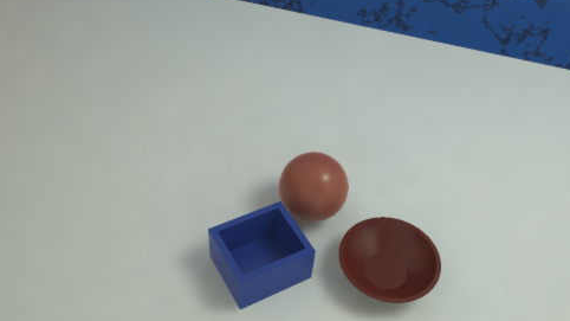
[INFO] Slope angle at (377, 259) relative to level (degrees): 1 degree
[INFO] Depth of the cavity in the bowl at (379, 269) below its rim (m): 0.022 meters
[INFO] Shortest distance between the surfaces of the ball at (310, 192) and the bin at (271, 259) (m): 0.008 meters
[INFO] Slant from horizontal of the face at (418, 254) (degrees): 42 degrees
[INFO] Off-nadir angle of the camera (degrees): 44 degrees
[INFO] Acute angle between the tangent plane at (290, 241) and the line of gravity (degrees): 1 degree
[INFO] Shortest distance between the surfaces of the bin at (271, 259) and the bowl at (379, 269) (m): 0.024 meters
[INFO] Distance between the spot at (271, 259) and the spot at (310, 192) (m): 0.074 meters
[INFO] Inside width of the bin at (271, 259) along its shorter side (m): 0.052 meters
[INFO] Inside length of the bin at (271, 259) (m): 0.062 meters
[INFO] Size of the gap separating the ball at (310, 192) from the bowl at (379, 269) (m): 0.022 meters
